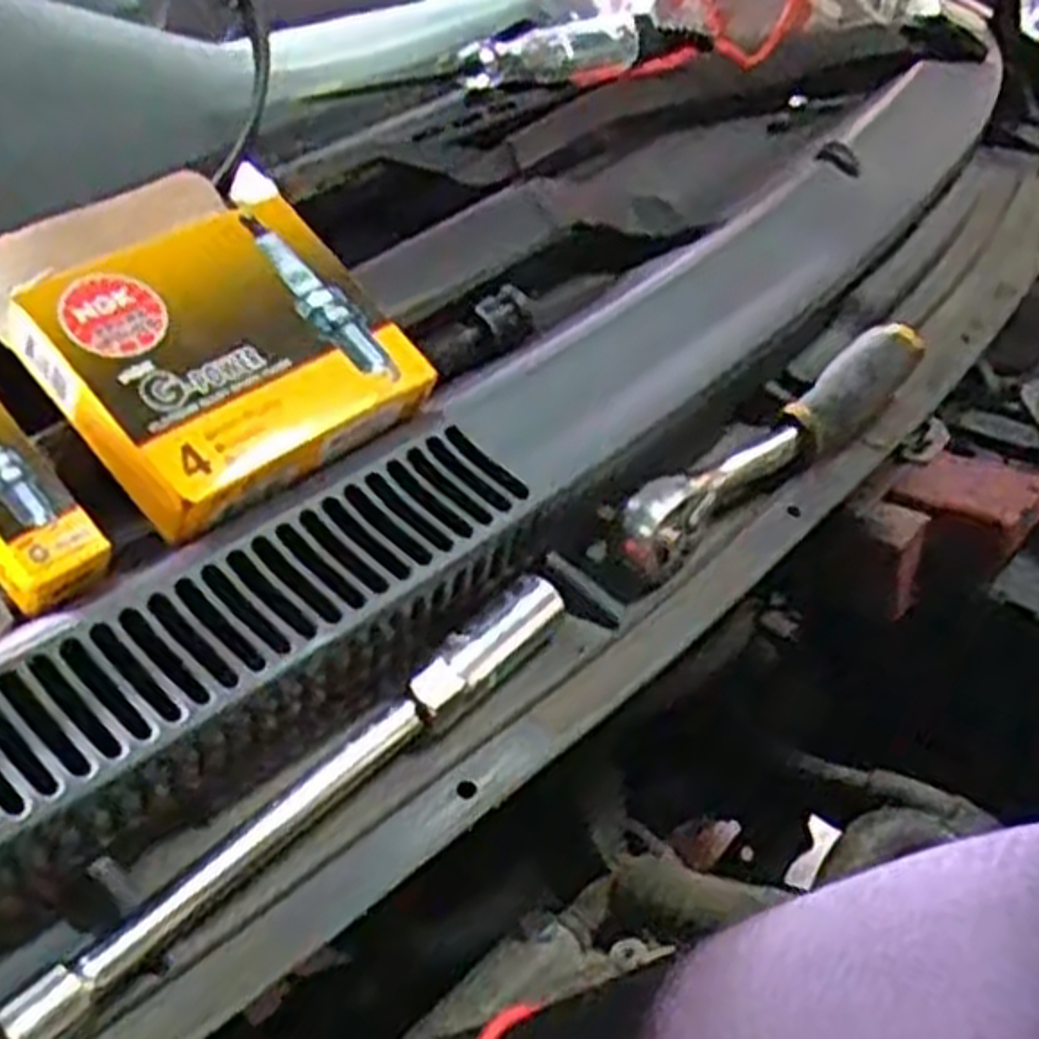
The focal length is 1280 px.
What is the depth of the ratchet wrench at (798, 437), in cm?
48.2
